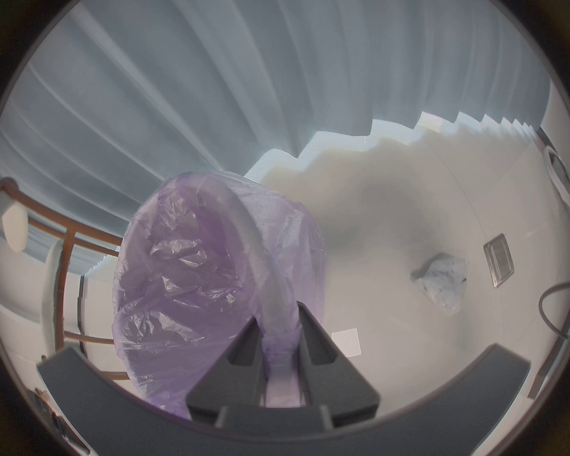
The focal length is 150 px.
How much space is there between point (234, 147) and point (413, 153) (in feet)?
1.789

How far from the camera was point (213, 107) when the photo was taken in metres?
0.298

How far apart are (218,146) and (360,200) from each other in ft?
1.326

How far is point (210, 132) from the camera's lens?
33.0 cm

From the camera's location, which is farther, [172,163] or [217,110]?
[172,163]

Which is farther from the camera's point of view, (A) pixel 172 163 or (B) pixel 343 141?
(B) pixel 343 141

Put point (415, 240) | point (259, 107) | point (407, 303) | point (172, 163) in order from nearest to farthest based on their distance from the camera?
point (407, 303) < point (415, 240) < point (259, 107) < point (172, 163)

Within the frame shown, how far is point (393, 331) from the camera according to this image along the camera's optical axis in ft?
0.787

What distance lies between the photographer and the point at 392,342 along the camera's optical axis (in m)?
0.231

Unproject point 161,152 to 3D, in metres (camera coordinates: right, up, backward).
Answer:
(-0.369, 0.228, -0.355)

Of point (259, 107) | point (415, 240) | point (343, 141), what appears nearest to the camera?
point (415, 240)

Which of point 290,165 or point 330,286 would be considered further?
point 290,165

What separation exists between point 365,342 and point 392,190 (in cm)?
36.5

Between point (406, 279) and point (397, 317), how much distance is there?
8.4cm

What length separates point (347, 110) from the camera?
0.344m

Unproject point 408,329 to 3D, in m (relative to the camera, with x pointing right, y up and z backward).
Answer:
(0.258, -0.209, -0.229)

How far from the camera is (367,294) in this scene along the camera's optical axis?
28.9 centimetres

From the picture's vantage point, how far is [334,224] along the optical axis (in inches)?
14.56

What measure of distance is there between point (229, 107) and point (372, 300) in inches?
22.71

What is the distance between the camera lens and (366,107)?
31.0 centimetres

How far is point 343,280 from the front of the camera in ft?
1.040

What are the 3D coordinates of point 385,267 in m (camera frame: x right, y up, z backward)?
(0.220, -0.085, -0.294)

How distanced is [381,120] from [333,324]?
617mm
